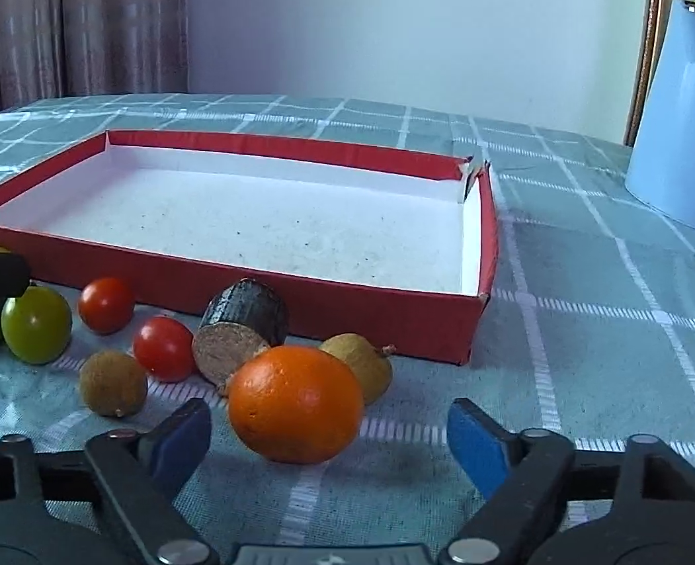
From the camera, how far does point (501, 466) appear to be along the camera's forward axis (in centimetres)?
9.3

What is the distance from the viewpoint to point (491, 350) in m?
0.221

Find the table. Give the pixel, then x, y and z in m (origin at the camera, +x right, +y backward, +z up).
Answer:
(633, 350), at (0.149, -0.225, -0.035)

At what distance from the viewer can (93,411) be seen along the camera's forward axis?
169mm

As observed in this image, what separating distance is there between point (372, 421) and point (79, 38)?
3.893ft

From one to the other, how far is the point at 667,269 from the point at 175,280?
32.7 centimetres

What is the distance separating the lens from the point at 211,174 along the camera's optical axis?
387 mm

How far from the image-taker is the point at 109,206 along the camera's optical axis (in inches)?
12.91

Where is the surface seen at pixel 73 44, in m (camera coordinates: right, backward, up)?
(-0.650, -0.954, 0.575)

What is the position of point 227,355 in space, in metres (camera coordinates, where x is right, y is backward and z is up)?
(-0.045, -0.183, -0.028)

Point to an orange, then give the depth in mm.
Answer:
[295,403], 122 mm

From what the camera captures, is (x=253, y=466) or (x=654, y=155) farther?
(x=654, y=155)

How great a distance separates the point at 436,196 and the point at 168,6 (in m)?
1.289

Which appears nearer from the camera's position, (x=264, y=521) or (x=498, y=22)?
(x=264, y=521)

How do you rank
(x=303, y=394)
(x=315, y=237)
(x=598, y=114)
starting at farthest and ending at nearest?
(x=598, y=114)
(x=315, y=237)
(x=303, y=394)

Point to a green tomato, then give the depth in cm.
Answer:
(36,323), 18.2 cm

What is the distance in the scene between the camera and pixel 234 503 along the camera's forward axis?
144 mm

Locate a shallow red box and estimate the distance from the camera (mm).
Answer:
(229, 270), 207 mm

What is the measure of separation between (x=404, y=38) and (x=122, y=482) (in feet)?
3.920

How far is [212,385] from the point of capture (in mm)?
190

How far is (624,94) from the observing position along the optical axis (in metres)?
0.912
